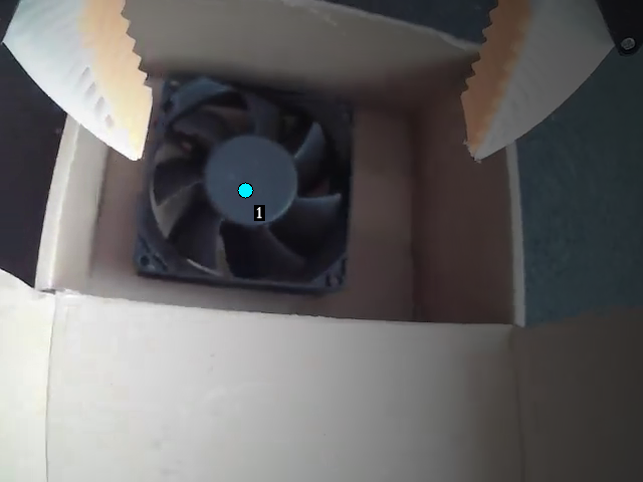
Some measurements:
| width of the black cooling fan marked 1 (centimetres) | 9.1 |
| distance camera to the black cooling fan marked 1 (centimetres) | 23.9 |
